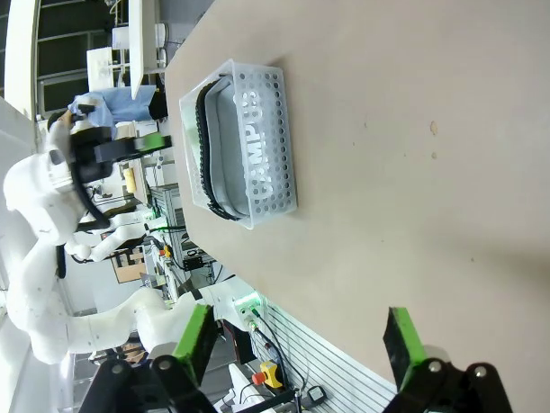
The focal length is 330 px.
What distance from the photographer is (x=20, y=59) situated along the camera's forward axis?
386.4 cm

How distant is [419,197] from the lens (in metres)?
0.261

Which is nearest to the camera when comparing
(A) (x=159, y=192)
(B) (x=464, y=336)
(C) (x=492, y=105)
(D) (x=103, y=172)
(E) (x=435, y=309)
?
(C) (x=492, y=105)

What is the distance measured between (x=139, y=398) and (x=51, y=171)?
499mm

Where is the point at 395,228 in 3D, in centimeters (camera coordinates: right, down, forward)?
(11.3, 2.0, 29.2)

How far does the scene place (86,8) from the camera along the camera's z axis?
4427mm

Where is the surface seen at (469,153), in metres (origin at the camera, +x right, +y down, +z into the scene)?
(0.143, -0.040, 0.210)

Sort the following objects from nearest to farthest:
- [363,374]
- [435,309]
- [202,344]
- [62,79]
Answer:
[202,344] < [435,309] < [363,374] < [62,79]

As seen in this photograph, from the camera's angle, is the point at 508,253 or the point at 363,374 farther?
the point at 363,374

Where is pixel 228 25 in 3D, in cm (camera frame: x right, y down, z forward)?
(-8.5, -32.5, 52.0)

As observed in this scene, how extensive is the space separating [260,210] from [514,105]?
305 millimetres

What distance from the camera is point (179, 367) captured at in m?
0.093

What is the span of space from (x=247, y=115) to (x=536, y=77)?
0.310 meters

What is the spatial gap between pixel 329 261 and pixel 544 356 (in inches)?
10.79

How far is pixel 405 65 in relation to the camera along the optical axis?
0.241m

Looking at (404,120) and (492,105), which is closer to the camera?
(492,105)

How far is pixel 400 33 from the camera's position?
0.236m

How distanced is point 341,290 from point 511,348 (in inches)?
8.74

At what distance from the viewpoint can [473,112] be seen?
0.653 ft

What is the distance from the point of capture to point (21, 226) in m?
3.254

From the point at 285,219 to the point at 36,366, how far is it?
11.379ft

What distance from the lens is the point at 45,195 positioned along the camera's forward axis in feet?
1.511
